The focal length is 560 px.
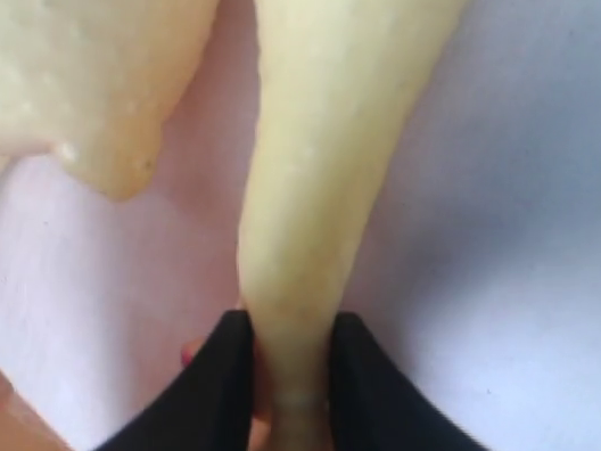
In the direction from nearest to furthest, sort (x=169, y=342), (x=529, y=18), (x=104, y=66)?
(x=104, y=66)
(x=529, y=18)
(x=169, y=342)

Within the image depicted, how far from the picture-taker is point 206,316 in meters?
0.165

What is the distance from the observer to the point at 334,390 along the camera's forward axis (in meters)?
0.099

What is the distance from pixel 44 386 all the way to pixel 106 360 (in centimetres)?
3.1

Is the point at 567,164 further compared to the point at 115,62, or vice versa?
the point at 567,164

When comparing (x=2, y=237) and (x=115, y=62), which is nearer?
(x=115, y=62)

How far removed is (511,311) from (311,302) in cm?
5.4

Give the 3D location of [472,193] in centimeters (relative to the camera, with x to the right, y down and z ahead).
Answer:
(4.0, -0.8, 13.0)

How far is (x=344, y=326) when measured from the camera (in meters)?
0.108

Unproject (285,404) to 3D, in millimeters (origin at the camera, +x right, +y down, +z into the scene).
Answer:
(-3, 34, 109)

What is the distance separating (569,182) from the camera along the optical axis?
122 mm

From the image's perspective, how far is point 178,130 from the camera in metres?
0.157

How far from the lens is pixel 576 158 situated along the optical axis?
0.120m

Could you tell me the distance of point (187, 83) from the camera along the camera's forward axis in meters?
0.121

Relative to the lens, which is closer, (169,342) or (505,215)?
(505,215)

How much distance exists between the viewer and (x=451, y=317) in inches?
5.40

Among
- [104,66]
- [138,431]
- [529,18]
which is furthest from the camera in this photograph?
[529,18]

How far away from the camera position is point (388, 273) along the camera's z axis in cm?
14.1

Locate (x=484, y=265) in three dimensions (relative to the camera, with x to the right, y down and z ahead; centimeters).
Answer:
(4.3, 0.9, 13.2)

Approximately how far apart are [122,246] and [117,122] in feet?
0.247

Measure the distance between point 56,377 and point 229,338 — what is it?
0.118m

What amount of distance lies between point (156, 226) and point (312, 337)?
77 millimetres

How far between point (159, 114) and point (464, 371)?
0.306 feet
